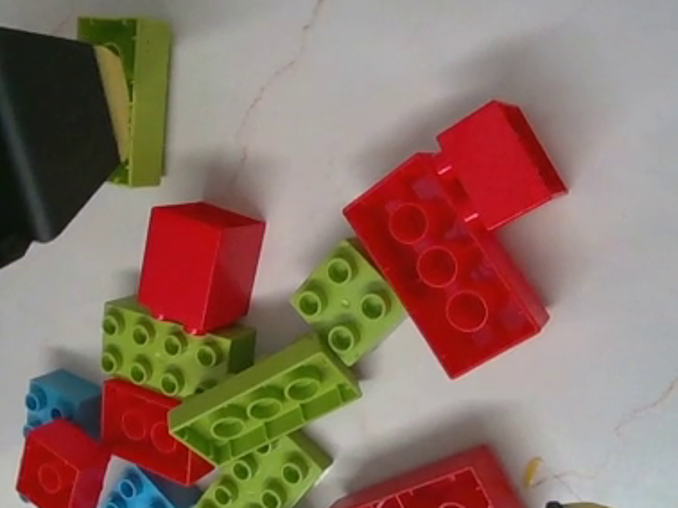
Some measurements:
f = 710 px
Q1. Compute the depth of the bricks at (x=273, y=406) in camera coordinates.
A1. 255 millimetres.

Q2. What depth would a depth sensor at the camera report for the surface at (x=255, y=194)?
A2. 269 millimetres.

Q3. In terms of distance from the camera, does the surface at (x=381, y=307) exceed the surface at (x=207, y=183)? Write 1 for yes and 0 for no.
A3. 0

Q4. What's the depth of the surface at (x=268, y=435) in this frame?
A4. 258 millimetres.

